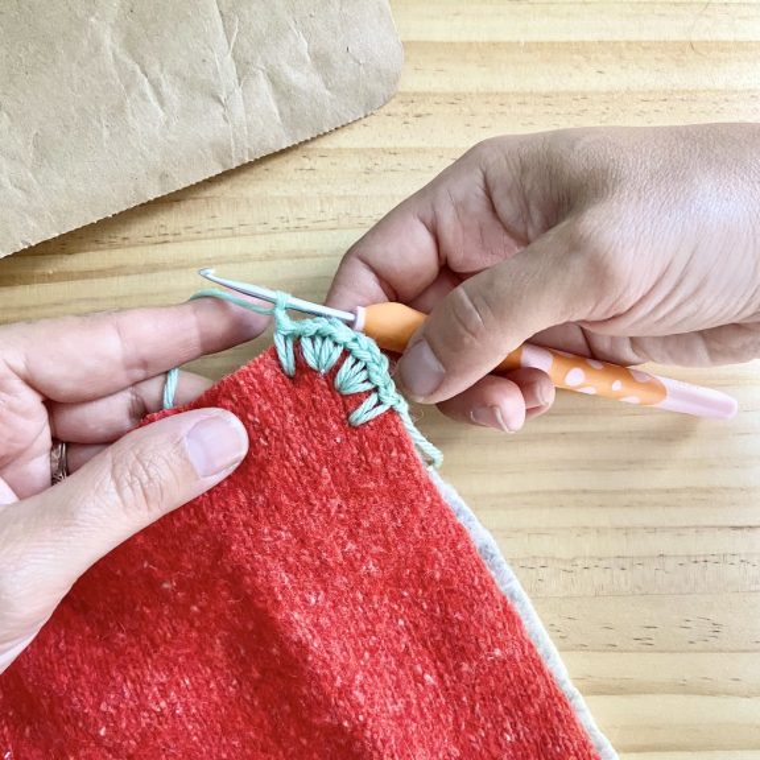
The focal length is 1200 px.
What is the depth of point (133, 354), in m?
0.31
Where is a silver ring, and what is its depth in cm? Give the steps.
Location: (58, 462)
Edge pixels: (58, 441), (58, 482)
Apparent size = 482 − 441 = 41 px
True size ≈ 1.1 cm
Distance = focal length × true size / apparent size = 1200 × 1.1 / 41 = 32.2 cm
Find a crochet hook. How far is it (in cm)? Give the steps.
Location: (535, 356)
Edge pixels: (198, 273), (736, 408)
Apparent size = √((736 − 198)² + (408 − 273)²) = 555 px
True size ≈ 14.3 cm
Distance = focal length × true size / apparent size = 1200 × 14.3 / 555 = 30.9 cm
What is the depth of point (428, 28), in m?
0.34
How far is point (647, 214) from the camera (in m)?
0.27
